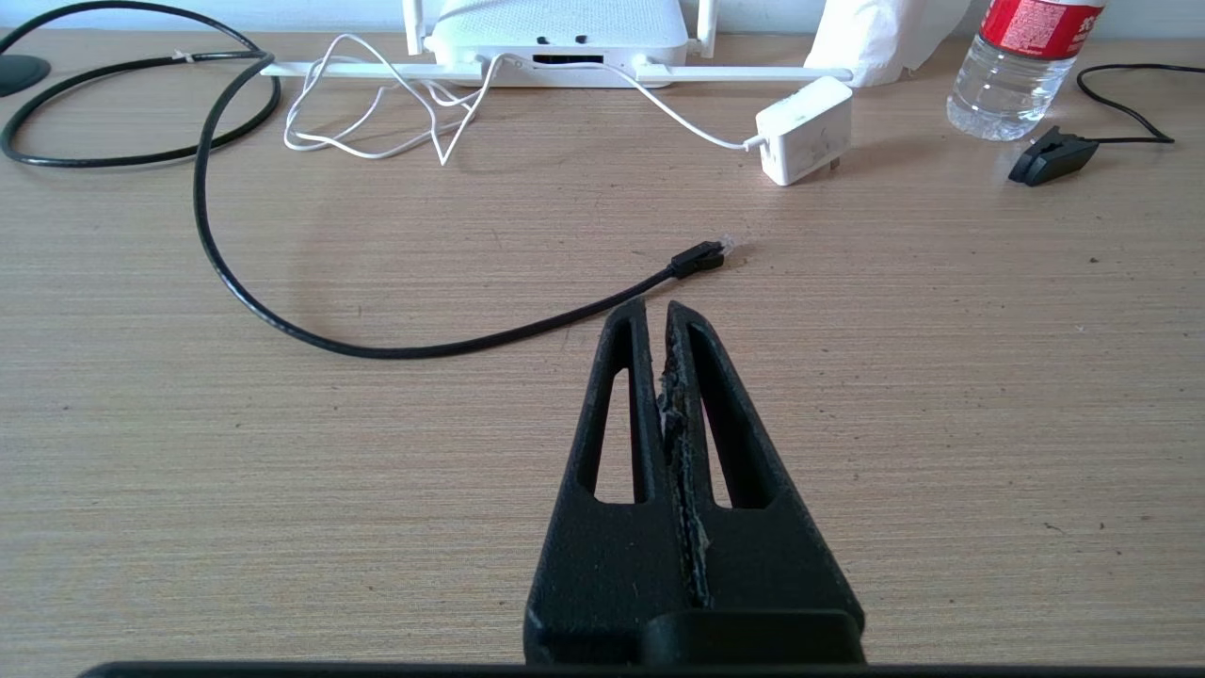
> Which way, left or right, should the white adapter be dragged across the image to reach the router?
Left
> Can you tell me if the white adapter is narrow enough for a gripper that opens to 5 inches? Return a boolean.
True
